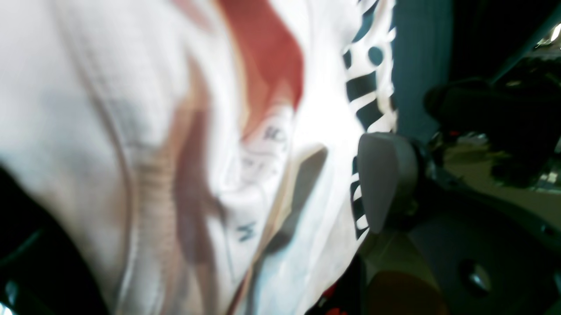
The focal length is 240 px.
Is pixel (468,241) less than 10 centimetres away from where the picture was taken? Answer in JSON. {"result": true}
